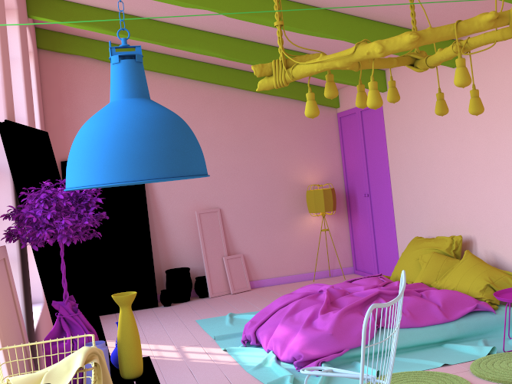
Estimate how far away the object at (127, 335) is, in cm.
314.8
